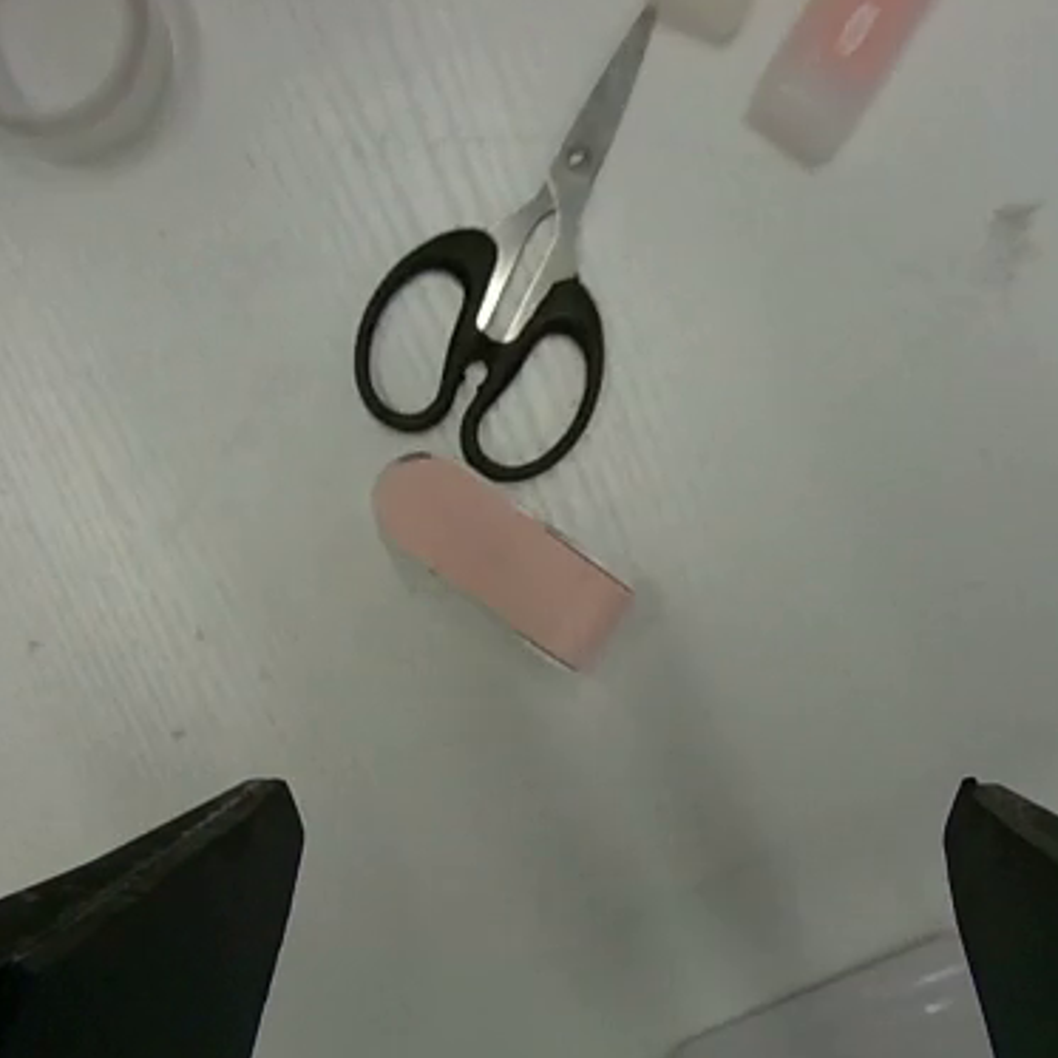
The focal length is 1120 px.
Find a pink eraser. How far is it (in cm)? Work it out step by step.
Position in the image: (443, 517)
Edge pixels: (470, 593), (525, 514)
Size in pixels = √((525 - 470)² + (593 - 514)²) = 96 px
Real size ≈ 2.1 cm
Distance = focal length · real size / size in pixels = 1120 · 2.1 / 96 = 24.5 cm
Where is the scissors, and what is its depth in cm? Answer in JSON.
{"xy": [500, 327], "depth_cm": 27.4}
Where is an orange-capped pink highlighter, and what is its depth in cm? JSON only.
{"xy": [846, 41], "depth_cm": 27.4}
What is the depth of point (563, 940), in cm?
29.8
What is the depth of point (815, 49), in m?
0.274
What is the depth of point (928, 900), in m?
0.311
